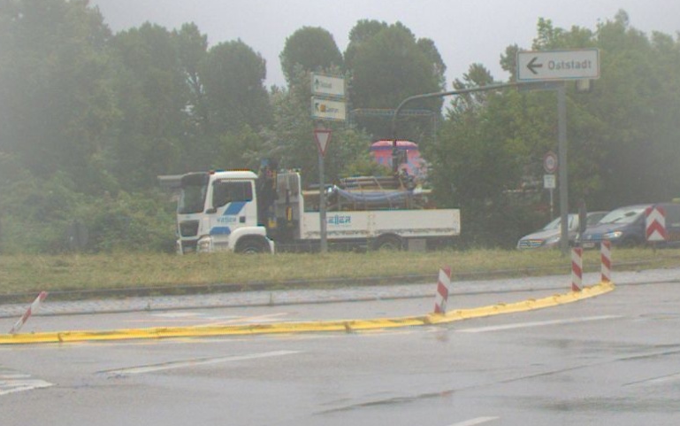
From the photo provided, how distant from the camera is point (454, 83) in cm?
4586

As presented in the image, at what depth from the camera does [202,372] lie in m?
23.3

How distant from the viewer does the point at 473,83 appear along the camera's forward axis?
45697mm

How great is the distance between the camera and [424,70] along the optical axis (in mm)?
45649

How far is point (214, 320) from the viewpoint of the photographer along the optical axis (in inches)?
1231

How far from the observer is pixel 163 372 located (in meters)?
23.4

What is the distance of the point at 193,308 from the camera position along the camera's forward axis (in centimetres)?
3293

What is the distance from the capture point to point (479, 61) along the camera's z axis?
46090 millimetres

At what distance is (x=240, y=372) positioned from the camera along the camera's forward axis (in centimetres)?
2336
